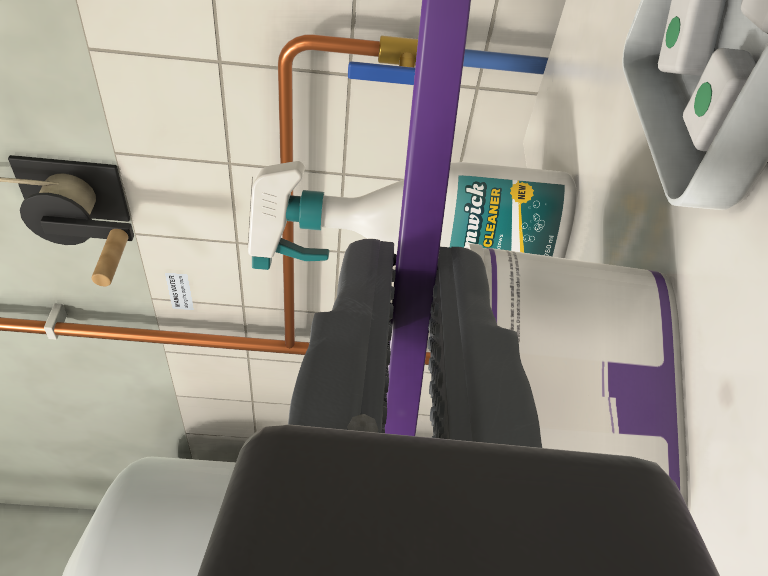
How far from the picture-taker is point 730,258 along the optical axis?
0.33 meters

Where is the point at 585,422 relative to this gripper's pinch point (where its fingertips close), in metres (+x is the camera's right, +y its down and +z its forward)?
(0.096, 0.072, 0.188)

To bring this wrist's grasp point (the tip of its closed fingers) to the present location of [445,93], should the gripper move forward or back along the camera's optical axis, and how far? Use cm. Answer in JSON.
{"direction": "back", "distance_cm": 3.3}

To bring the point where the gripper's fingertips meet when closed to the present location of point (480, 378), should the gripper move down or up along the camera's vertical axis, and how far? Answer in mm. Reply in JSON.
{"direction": "down", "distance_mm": 18}

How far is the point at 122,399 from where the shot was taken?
4.550ft

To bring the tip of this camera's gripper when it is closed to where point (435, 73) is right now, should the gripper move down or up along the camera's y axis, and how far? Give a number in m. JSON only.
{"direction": "up", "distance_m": 0.038}

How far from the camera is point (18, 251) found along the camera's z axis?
1.06 m

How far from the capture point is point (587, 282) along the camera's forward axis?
0.38 m

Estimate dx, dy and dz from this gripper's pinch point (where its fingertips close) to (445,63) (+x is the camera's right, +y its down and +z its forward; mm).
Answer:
(5, -39, -36)

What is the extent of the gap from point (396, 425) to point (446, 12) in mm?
95

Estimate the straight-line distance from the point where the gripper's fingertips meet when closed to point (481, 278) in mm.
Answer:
23

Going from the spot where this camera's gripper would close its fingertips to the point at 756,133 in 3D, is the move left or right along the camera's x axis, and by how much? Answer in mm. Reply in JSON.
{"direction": "right", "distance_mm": 149}

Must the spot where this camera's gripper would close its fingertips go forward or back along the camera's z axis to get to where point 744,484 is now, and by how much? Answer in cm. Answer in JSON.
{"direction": "forward", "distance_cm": 13.8}

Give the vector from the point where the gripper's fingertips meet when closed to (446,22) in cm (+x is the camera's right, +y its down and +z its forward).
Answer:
(0.5, -4.6, -3.8)

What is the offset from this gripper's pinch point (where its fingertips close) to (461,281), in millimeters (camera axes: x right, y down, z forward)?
(10, 2, -22)

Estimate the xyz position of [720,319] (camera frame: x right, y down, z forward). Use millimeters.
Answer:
(162, 15, 338)

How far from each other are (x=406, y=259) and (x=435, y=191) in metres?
0.02

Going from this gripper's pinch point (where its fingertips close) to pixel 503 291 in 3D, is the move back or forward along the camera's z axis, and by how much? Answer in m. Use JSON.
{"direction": "forward", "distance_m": 0.205}

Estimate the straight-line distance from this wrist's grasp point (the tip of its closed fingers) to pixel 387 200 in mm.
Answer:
415
